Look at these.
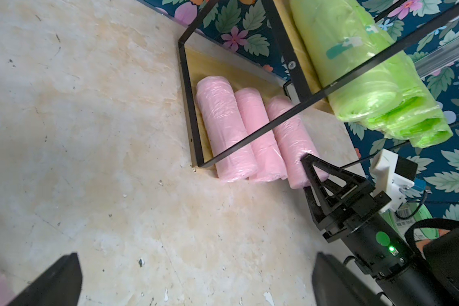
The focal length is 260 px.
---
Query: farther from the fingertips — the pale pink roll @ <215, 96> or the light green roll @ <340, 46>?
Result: pale pink roll
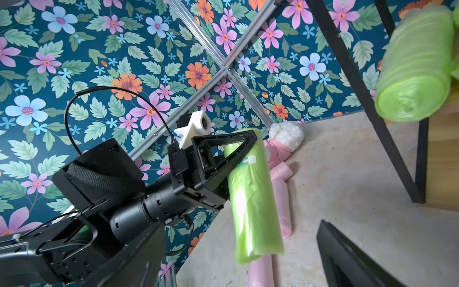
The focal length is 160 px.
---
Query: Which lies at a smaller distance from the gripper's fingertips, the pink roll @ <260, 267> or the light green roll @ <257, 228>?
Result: light green roll
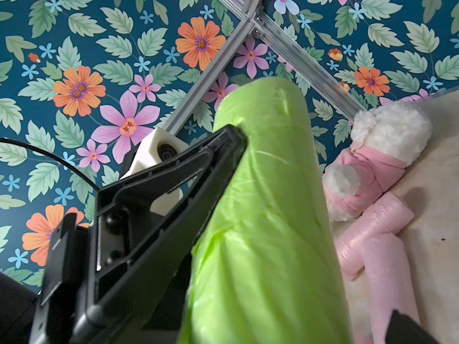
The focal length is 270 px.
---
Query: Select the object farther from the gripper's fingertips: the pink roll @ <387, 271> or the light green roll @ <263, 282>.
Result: pink roll
